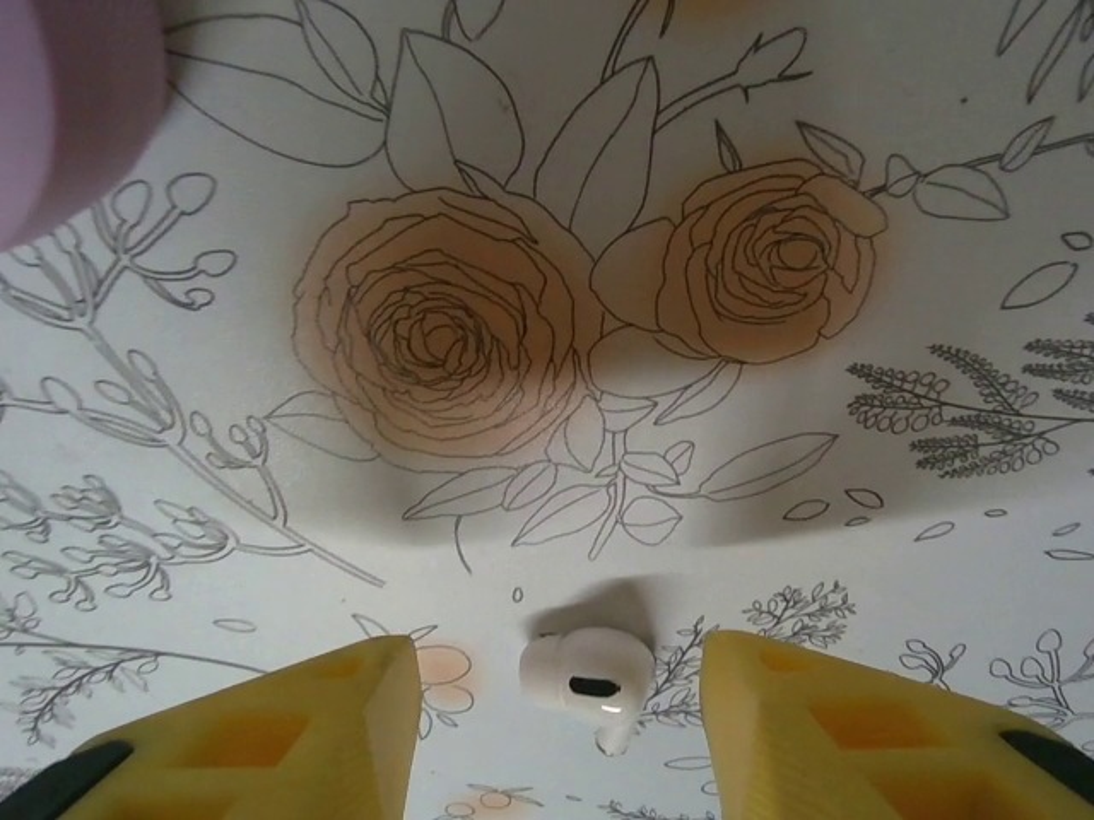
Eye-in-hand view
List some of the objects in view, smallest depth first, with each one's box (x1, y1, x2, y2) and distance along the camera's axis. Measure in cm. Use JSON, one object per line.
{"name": "pink plastic object", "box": [0, 0, 166, 249], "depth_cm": 5.3}
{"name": "white wireless earbud", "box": [520, 627, 655, 757], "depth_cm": 10.7}

